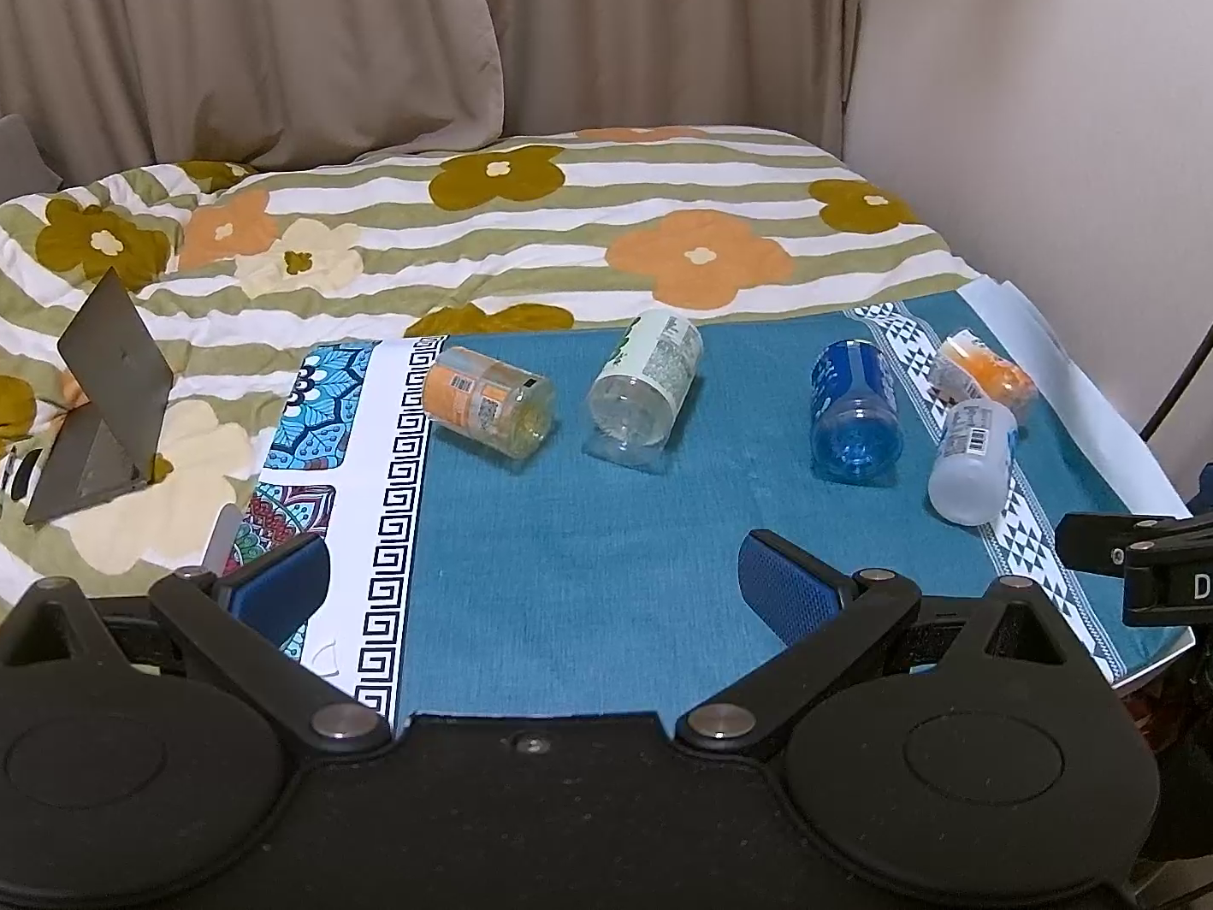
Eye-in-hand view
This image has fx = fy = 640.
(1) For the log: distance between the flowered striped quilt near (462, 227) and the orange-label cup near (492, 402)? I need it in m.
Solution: Straight-line distance, the flowered striped quilt near (462, 227) to the orange-label cup near (492, 402): 0.701m.
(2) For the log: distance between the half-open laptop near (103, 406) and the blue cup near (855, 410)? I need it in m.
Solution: Straight-line distance, the half-open laptop near (103, 406) to the blue cup near (855, 410): 0.736m.
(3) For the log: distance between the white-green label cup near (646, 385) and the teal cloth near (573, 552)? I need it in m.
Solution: Straight-line distance, the white-green label cup near (646, 385) to the teal cloth near (573, 552): 0.115m.
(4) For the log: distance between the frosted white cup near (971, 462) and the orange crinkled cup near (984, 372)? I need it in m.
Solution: Straight-line distance, the frosted white cup near (971, 462) to the orange crinkled cup near (984, 372): 0.107m.
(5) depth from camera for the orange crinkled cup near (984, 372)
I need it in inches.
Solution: Relative to the camera, the orange crinkled cup near (984, 372) sits at a depth of 15.5in.
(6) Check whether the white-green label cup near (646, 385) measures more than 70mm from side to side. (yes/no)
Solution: no
